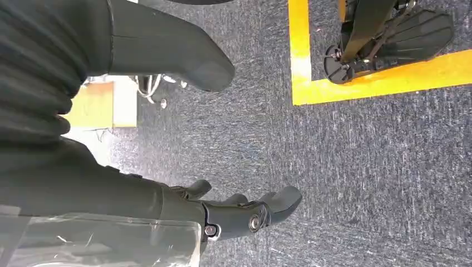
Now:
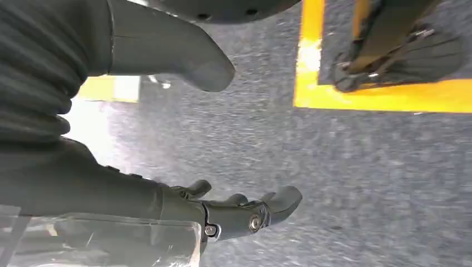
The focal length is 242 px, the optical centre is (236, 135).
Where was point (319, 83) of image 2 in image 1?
[313, 79]
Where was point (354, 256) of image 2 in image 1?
[377, 249]
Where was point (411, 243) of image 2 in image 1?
[433, 226]
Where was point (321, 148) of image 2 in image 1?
[325, 142]
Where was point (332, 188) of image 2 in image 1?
[342, 181]
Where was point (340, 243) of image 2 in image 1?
[360, 237]
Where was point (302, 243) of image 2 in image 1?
[320, 243]
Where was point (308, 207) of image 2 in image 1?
[321, 205]
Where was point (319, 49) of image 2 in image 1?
[309, 47]
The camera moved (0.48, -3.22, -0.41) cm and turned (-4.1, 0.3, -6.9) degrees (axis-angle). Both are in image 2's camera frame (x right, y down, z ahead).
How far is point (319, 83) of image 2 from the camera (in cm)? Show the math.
Match in image 1: (313, 79)
Lens distortion: small
Without the rotation = (313, 79) rotated by (4.1, -0.3, 6.9) degrees = (320, 70)
Disparity in y = 70 - 83 = -13 px
Pixels from centre = 70 - 135 = -65 px
Depth = (focal length * move down - pixels from centre * move ahead) / disparity = (242 * (-3.22) - (-65) * (-0.41)) / (-13) = (-779.24 - 26.65) / (-13) = -805.89 / (-13) = 62.0 cm
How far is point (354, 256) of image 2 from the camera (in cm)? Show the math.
Match in image 1: (377, 249)
Lens distortion: small
Without the rotation = (377, 249) rotated by (4.1, -0.3, 6.9) degrees = (358, 243)
Disparity in y = 243 - 256 = -13 px
Pixels from centre = 243 - 135 = 108 px
Depth = (focal length * move down - pixels from centre * move ahead) / disparity = (242 * (-3.22) - 108 * (-0.41)) / (-13) = (-779.24 - (-44.28)) / (-13) = -734.96 / (-13) = 56.5 cm
